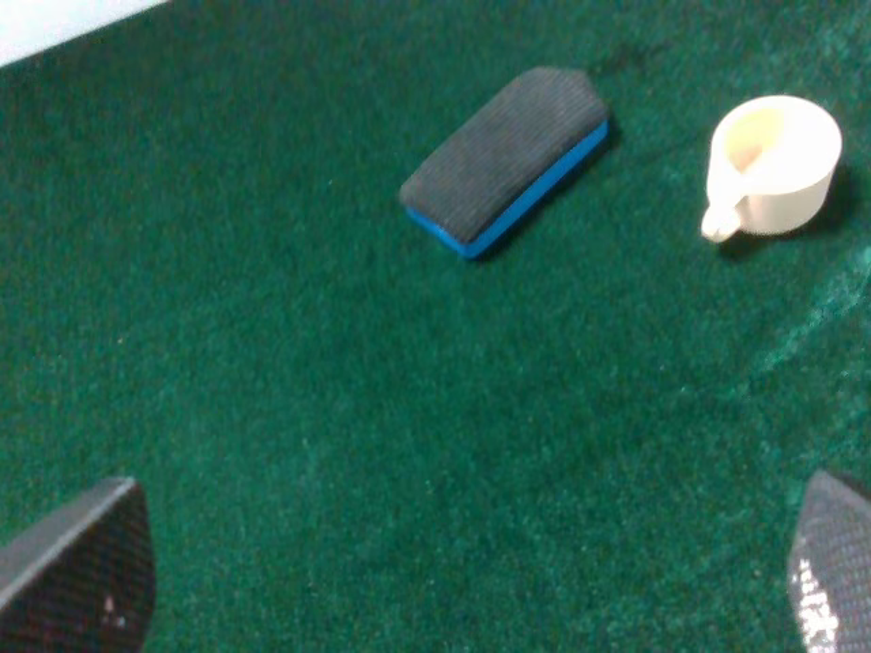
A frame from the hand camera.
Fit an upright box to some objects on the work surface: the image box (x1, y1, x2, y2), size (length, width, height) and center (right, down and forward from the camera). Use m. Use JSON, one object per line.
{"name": "white cup", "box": [701, 95, 842, 242], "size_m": [0.065, 0.055, 0.041], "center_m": [0.157, -0.068, 0.394]}
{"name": "blue and gray eraser", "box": [400, 67, 608, 258], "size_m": [0.117, 0.054, 0.031], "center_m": [0.039, -0.085, 0.437]}

